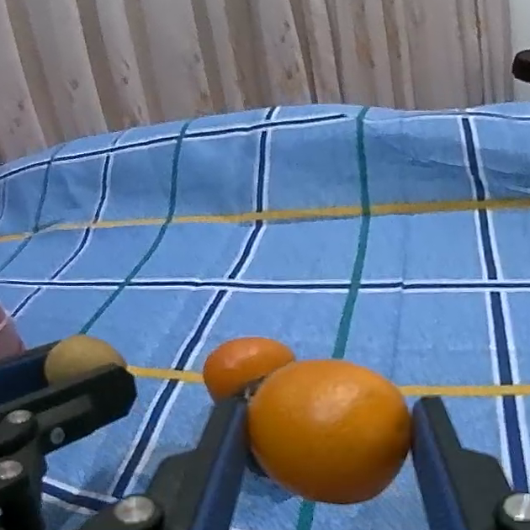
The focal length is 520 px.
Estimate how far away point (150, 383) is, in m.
0.241
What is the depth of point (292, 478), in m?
0.112
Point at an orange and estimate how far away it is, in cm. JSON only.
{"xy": [328, 426], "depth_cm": 10.9}
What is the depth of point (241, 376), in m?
0.203
